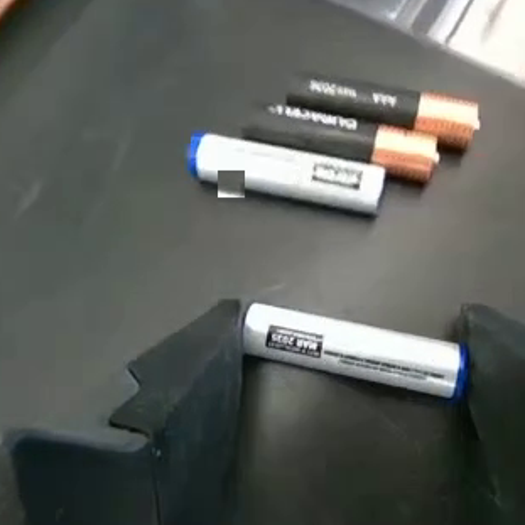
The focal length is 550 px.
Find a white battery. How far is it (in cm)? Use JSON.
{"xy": [375, 355], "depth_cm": 10.4}
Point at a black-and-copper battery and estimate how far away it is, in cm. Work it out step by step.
Position in the image: (431, 113)
Edges: (292, 82), (476, 128)
Size in pixels = √((476 − 292)² + (128 − 82)²) = 190 px
True size ≈ 4.3 cm
Depth = focal length × true size / size in pixels = 550 × 4.3 / 190 = 12.4 cm
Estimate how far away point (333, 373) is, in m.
0.11
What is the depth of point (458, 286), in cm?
11.8
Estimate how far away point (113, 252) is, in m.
0.12
